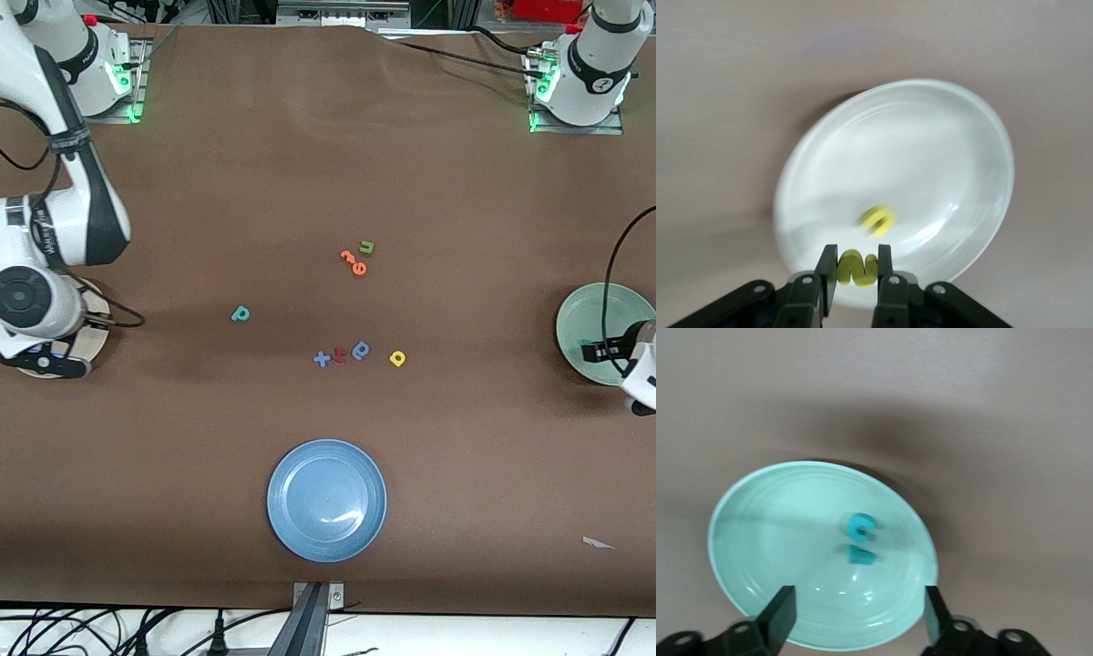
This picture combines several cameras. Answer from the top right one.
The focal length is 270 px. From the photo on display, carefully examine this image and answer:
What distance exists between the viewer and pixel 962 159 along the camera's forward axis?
0.233 m

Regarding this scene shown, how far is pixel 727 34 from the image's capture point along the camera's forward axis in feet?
0.535

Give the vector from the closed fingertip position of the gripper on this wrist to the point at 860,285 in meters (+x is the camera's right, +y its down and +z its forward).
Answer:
(0.002, 0.012, -0.007)

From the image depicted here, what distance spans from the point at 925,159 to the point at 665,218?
202 mm

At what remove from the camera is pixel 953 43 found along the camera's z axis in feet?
0.669

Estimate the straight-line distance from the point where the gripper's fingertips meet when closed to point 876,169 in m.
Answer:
0.077

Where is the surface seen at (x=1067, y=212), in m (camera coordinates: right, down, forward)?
(0.223, 0.055, 0.305)

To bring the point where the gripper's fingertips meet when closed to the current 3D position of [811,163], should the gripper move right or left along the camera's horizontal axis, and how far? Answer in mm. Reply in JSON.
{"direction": "left", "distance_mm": 36}

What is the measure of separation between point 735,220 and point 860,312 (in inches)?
6.16

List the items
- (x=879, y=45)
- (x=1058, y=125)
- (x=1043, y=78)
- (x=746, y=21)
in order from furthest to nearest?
(x=1058, y=125) > (x=1043, y=78) > (x=879, y=45) > (x=746, y=21)

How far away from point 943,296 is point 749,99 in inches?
6.52

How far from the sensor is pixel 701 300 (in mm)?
216

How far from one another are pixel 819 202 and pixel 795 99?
0.080 m

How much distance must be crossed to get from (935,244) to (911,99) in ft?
0.475

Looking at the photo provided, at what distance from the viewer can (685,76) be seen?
6.45 inches

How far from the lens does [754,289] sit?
0.354 feet

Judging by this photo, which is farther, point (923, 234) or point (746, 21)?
point (923, 234)

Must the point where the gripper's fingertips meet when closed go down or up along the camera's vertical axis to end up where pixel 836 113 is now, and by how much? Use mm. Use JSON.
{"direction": "up", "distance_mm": 94}

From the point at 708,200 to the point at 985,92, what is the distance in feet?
0.777

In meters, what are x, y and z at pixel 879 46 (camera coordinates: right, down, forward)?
(0.002, -0.085, 0.190)

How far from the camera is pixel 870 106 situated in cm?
18.9

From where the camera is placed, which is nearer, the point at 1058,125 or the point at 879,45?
the point at 879,45

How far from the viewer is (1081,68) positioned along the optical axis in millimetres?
245

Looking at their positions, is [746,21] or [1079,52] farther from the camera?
[1079,52]

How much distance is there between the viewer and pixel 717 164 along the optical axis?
0.185 m

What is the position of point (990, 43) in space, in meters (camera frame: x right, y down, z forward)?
(0.093, -0.099, 0.212)

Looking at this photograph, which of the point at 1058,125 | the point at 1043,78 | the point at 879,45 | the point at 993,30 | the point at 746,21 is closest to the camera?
the point at 746,21
